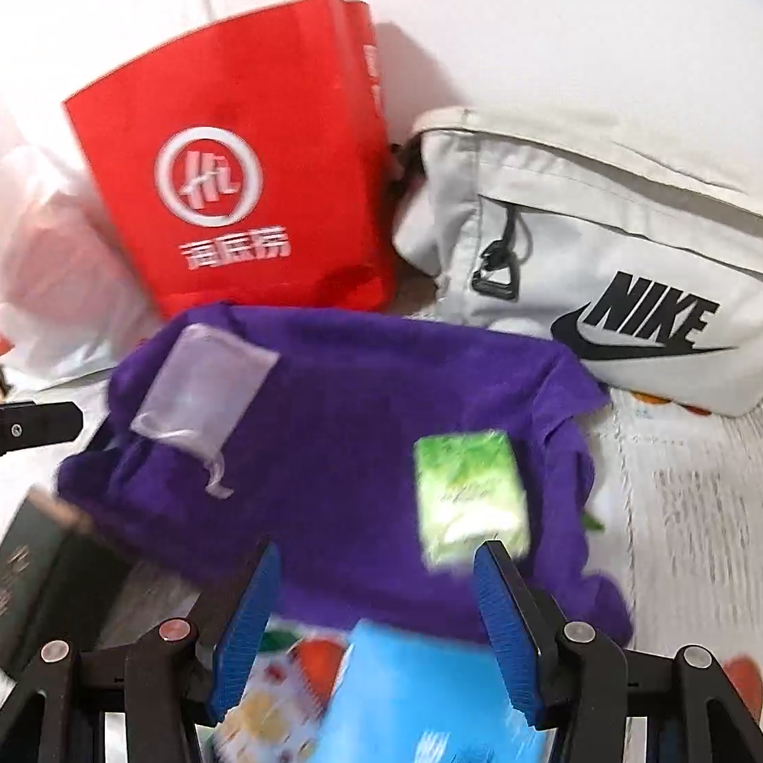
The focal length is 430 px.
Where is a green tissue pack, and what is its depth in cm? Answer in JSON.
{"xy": [469, 499], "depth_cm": 21.8}
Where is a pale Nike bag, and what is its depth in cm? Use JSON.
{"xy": [631, 247], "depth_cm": 20.9}
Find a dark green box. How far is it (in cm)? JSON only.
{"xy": [24, 585], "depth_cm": 17.6}
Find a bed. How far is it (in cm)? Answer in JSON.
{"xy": [713, 495], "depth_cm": 22.5}
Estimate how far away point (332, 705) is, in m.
0.143
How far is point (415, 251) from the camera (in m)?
0.302
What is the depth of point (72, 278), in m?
0.298
